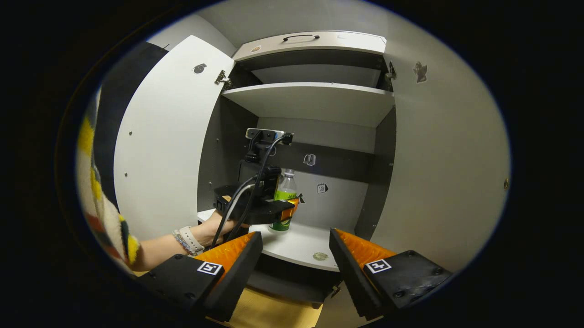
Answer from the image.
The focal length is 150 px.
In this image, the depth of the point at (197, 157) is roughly 34 cm.
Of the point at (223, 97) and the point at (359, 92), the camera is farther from the point at (223, 97).
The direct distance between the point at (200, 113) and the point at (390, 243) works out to 54 cm.
